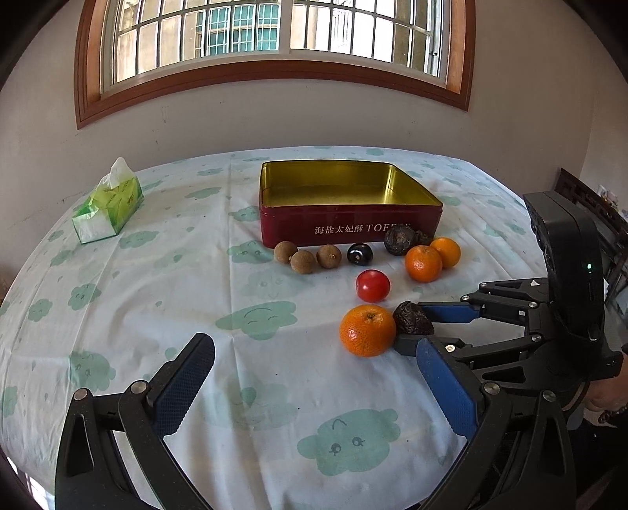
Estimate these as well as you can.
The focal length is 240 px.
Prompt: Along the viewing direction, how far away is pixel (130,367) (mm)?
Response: 144 millimetres

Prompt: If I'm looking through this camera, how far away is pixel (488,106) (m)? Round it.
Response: 0.74 metres

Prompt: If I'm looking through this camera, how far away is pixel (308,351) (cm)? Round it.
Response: 18 centimetres

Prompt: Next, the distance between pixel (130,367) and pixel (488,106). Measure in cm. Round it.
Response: 144 centimetres

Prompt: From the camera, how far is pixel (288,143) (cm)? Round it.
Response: 73 centimetres

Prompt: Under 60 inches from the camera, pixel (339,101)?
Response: yep

